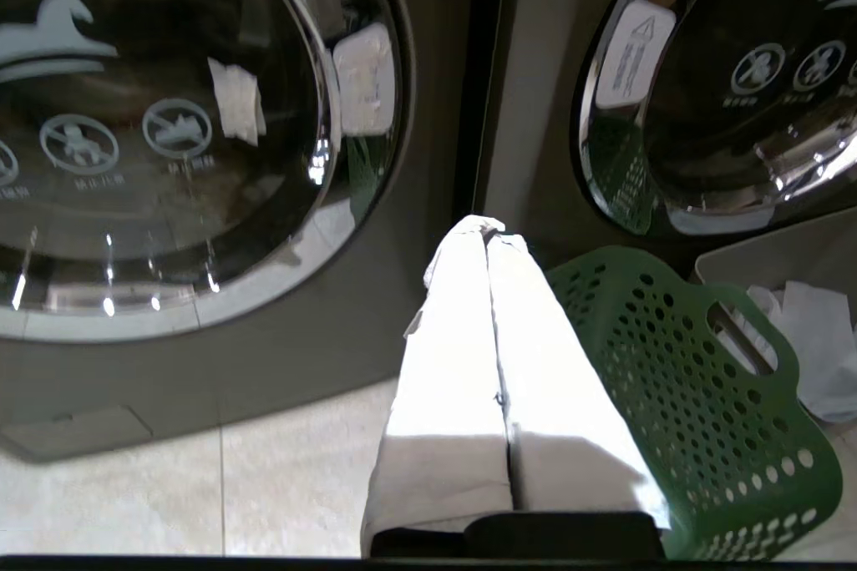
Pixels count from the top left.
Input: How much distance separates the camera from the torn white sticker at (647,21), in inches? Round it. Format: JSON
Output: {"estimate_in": 18}
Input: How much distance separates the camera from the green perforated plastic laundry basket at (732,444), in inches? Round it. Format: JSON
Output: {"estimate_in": 26}
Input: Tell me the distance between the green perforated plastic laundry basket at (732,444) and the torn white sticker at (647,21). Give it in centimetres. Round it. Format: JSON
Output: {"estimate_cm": 51}
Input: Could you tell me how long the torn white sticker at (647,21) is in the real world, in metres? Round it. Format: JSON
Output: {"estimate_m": 0.09}
